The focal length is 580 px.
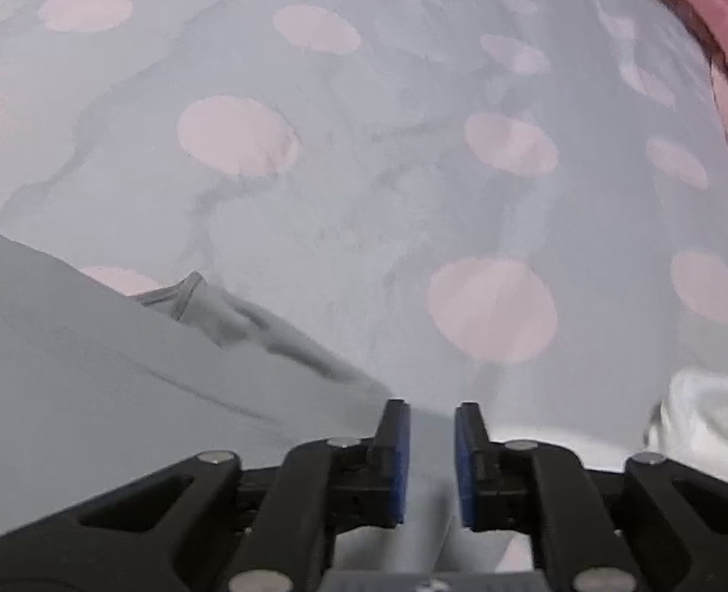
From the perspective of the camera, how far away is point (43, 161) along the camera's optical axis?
0.270m

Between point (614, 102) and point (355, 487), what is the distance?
1.644 ft

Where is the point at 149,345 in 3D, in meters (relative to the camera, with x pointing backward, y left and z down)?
(-0.228, 0.087, 0.020)

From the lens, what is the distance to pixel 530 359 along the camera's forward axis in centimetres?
28.0

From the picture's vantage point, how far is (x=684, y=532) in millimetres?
61

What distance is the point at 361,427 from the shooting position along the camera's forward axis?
217 mm

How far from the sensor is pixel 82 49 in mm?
332

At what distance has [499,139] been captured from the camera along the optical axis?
0.387 meters

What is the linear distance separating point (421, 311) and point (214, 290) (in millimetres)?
99

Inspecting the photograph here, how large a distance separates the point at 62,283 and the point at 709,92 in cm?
72.0

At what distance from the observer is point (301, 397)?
8.91 inches

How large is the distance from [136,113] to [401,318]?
0.191m

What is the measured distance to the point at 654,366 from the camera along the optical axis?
0.984ft

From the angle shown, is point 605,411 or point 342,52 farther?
point 342,52

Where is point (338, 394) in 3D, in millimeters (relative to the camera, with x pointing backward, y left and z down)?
(-224, 10, 38)

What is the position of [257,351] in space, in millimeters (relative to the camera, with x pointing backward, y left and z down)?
(-235, 43, 23)

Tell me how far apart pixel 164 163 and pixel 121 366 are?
121mm

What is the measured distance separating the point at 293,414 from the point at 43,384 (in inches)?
4.02

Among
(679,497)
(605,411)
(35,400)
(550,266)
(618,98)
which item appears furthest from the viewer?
(618,98)

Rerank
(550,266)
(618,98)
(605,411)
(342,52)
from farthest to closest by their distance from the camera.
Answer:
(618,98), (342,52), (550,266), (605,411)

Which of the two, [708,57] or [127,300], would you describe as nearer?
[127,300]

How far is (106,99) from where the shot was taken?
12.18 inches
